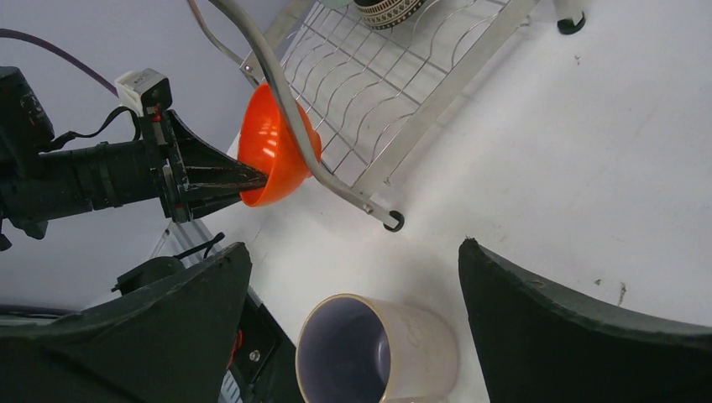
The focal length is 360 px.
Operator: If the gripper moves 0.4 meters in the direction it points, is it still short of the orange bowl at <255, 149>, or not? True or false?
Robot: false
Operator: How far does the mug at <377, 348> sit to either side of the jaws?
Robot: Roughly 0.020 meters right for the mug at <377, 348>.
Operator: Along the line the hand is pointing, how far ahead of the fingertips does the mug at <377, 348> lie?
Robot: 0.030 meters forward.
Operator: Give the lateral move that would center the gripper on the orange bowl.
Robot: Estimate: 0.102 meters left.
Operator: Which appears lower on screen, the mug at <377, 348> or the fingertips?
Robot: In the picture, the mug at <377, 348> appears lower than the fingertips.
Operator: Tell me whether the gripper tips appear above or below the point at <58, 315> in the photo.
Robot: In the photo, the gripper tips are above the point at <58, 315>.
